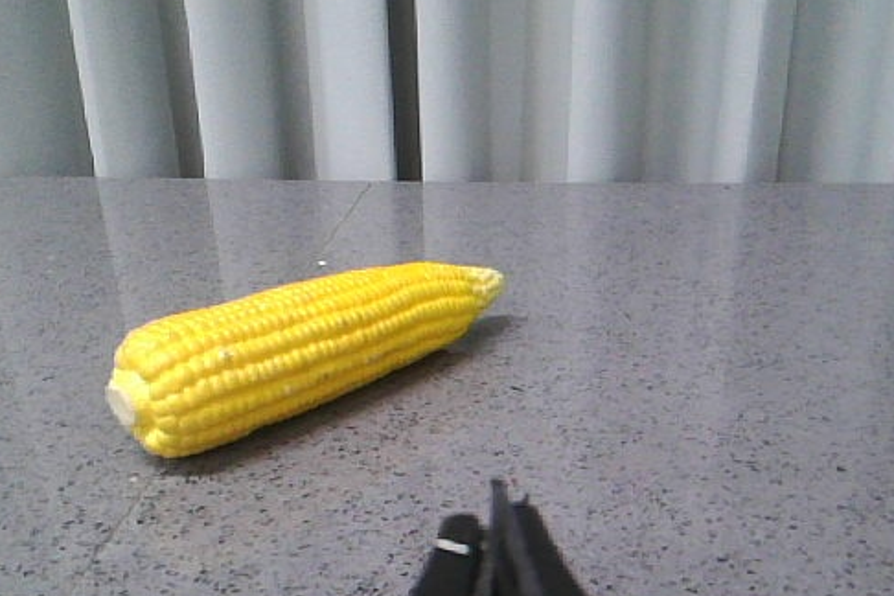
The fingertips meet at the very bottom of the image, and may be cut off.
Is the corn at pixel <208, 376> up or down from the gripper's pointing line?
down
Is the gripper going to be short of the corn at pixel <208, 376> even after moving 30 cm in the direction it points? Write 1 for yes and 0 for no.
0
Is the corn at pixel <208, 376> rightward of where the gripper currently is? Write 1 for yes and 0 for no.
0
